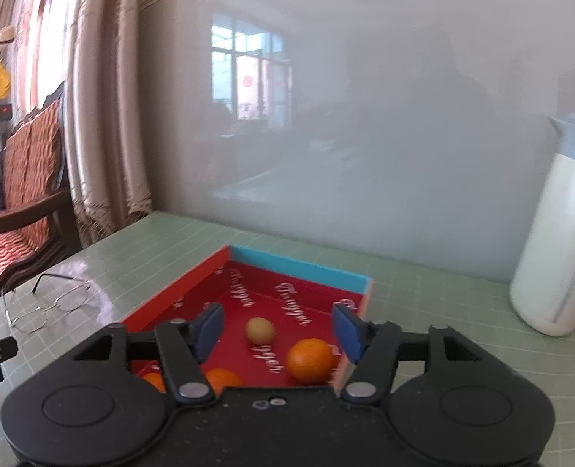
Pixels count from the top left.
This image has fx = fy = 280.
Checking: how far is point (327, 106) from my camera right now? 403 mm.
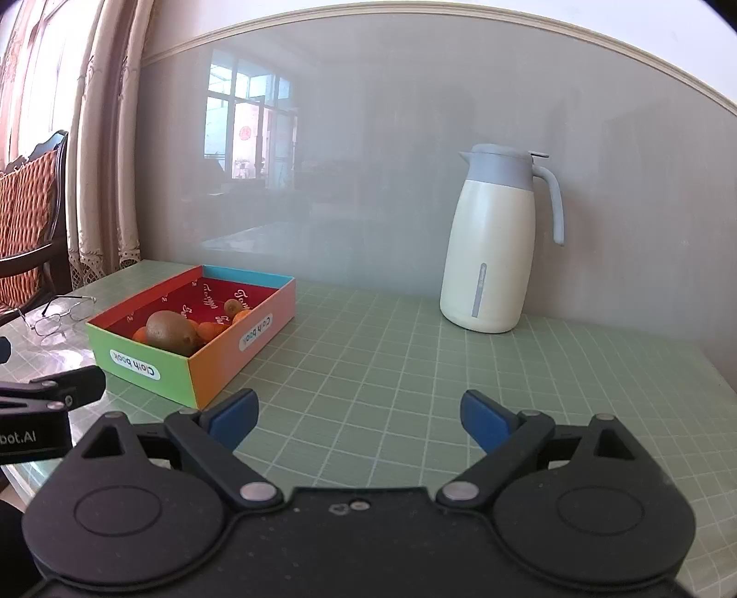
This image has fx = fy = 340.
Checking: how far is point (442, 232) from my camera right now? 565 mm.
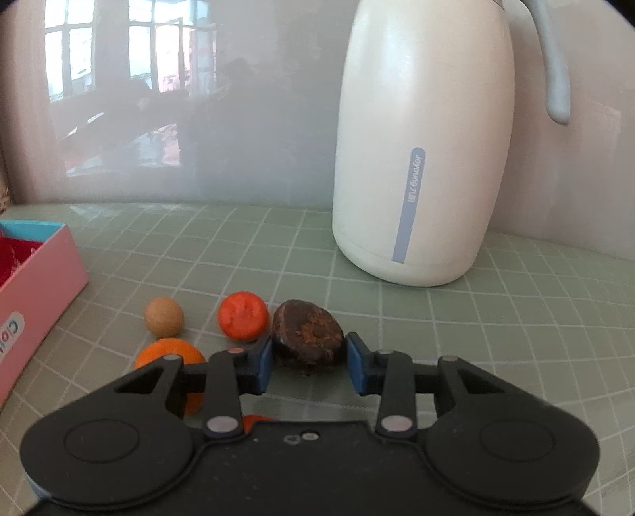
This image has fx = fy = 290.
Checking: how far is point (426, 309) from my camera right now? 192 mm.
